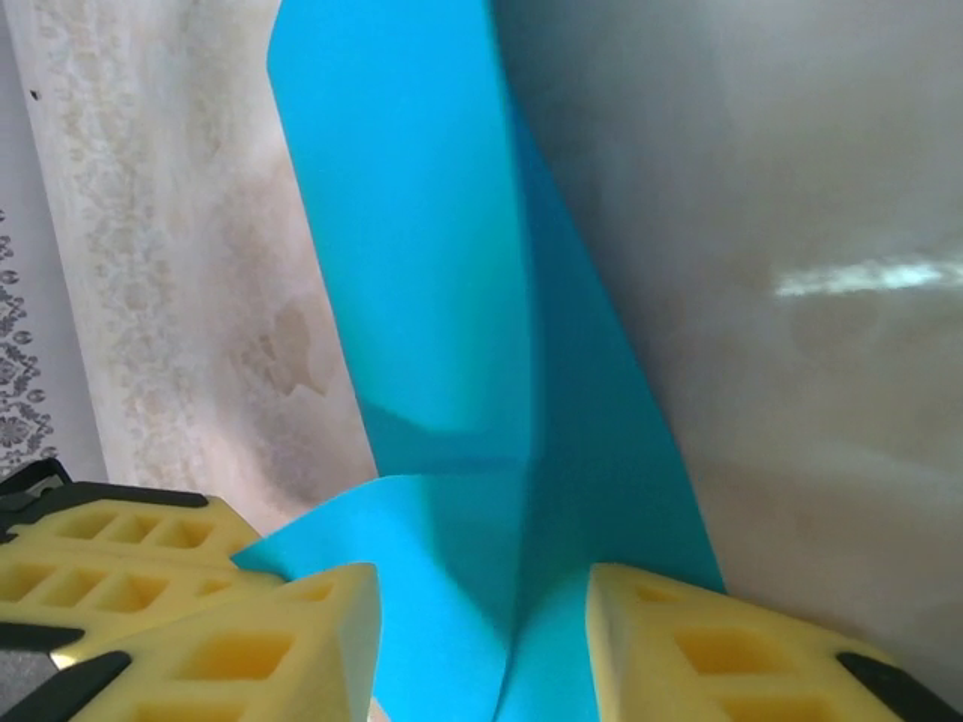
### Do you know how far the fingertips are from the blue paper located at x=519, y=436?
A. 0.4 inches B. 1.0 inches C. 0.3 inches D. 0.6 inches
B

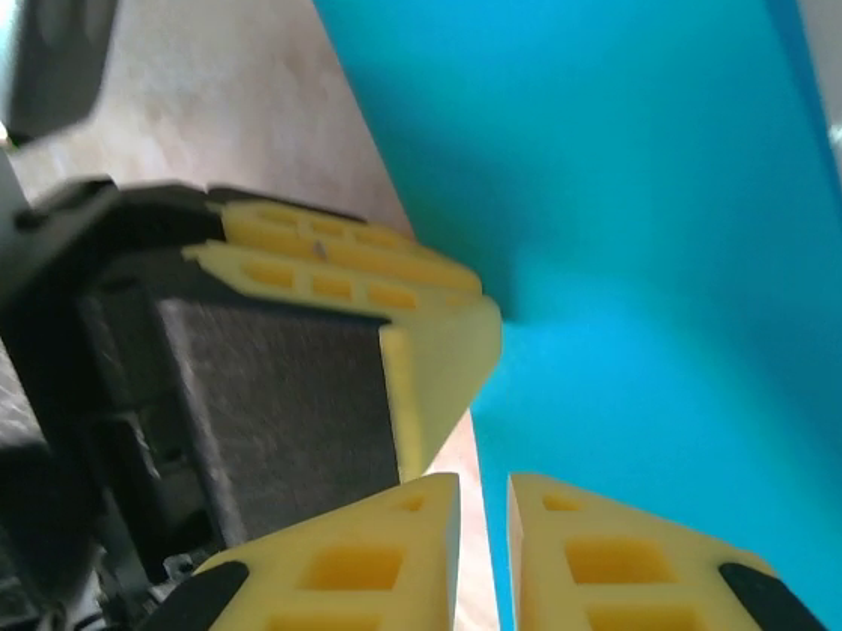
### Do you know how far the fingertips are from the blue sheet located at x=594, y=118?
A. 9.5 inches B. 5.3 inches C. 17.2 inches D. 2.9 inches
D

